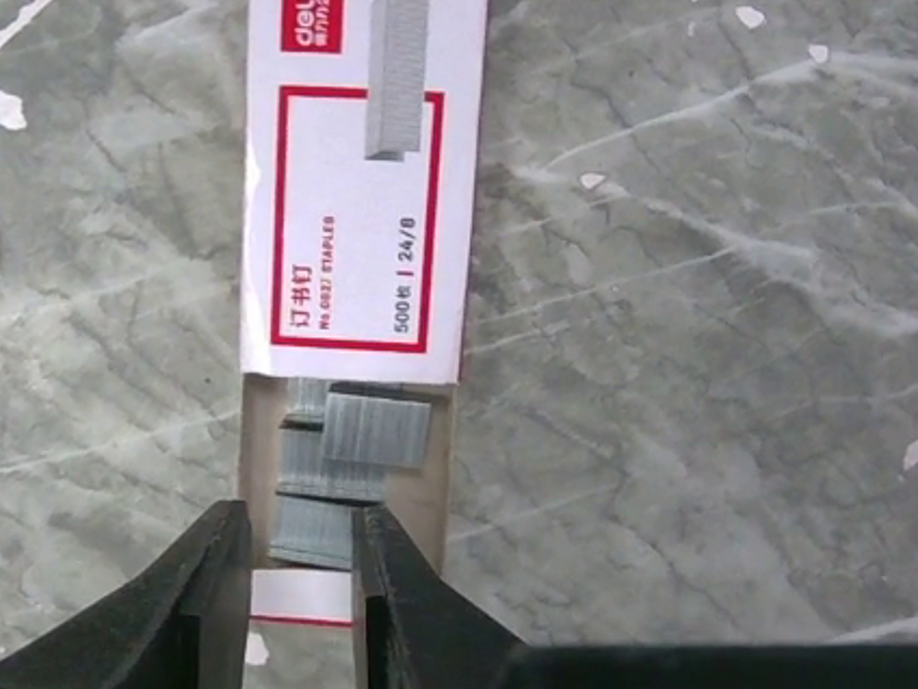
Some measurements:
To grab the box at (x=366, y=22), do I steer left or right? -> right
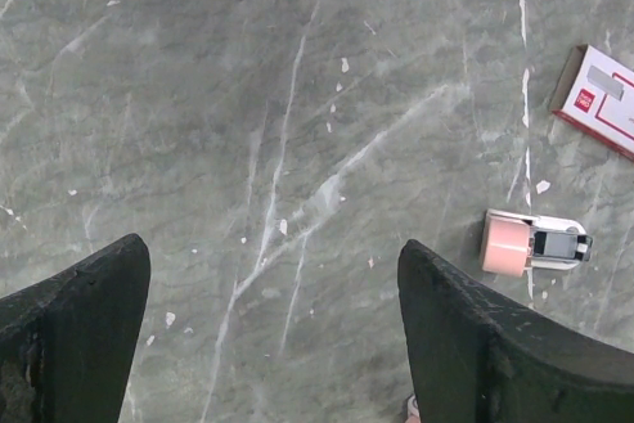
To grab the staple box at (x=611, y=104), do I steer left or right? -> right
